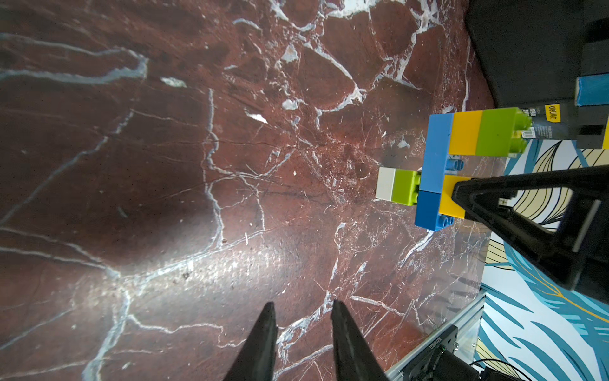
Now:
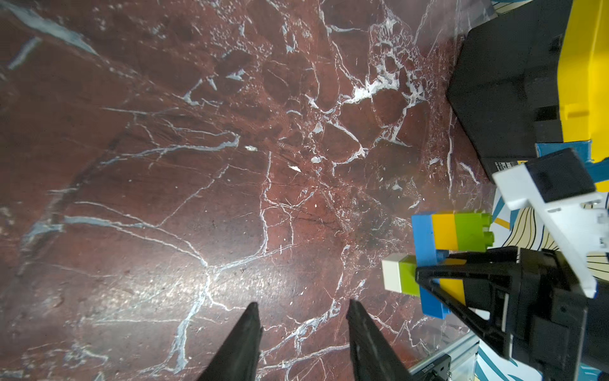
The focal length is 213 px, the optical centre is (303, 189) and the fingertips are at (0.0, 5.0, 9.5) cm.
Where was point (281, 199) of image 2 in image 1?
[238, 165]
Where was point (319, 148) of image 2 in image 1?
[295, 87]
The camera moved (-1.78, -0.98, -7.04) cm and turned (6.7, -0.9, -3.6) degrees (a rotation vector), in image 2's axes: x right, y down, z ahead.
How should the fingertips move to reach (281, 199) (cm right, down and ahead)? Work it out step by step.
Same point in image 1: (238, 165)
Lens distortion: small
Corrected for the turn = (238, 165) rotated by (-6.7, 0.9, 3.6) degrees = (243, 186)
Shift in x = 243 - 281 = -38 px
Pixels from centre = 243 - 303 = -60 px
Depth = (focal length * move right - pixels from centre * move ahead) / shift = (213 * (-1.78) - (-60) * (-7.04)) / (-38) = (-379.14 - 422.4) / (-38) = -801.54 / (-38) = 21.1 cm
Right of the camera = (x - centre x) * depth / focal length = (281 - 303) * 21.1 / 213 = -2.2 cm
Down from the camera = (y - centre y) * depth / focal length = (199 - 189) * 21.1 / 213 = 1.0 cm
From the fingertips = (right, down, depth) - fingertips = (-2.2, 1.0, 21.1) - (0.0, 5.0, 9.5) = (-2.2, -4.0, 11.6) cm
Would closing now pinch that exact spot? no
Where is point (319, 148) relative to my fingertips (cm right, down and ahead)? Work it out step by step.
Same point in image 1: (295, 87)
Lens distortion: small
Corrected for the turn = (295, 87) rotated by (-6.7, 0.9, 3.6) degrees = (304, 116)
Shift in y = 116 - 148 = -32 px
Pixels from centre = 116 - 189 = -73 px
Depth = (focal length * move down - pixels from centre * move ahead) / shift = (213 * (-0.98) - (-73) * (-7.04)) / (-32) = (-208.74 - 513.92) / (-32) = -722.66 / (-32) = 22.6 cm
Right of the camera: about 1.8 cm
Down from the camera: about -4.1 cm
From the fingertips = (right, down, depth) - fingertips = (1.8, -4.1, 22.6) - (0.0, 5.0, 9.5) = (1.8, -9.1, 13.1) cm
Would closing now pinch that exact spot? no
